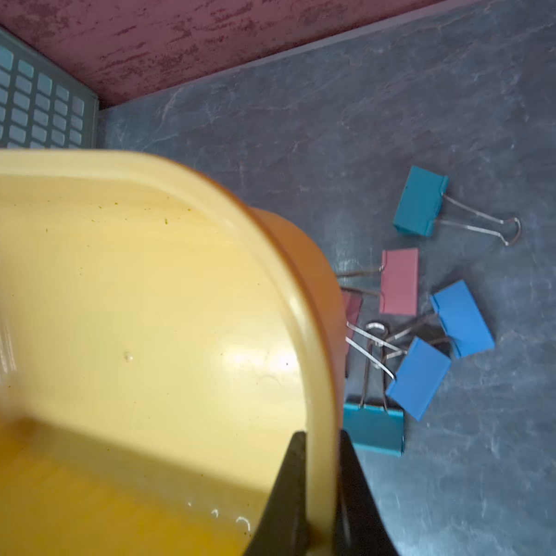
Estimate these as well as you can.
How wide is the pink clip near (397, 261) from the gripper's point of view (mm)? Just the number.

32

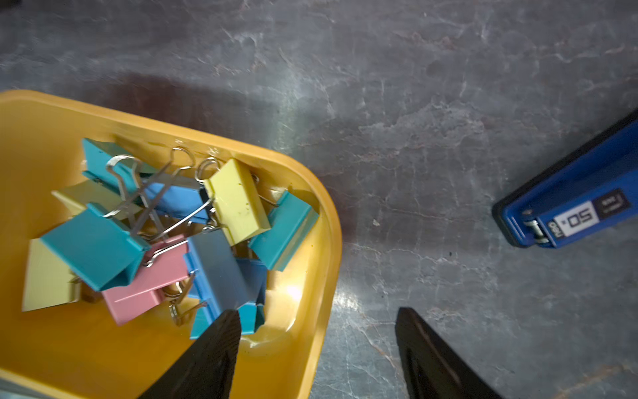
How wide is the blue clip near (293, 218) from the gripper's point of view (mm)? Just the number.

26

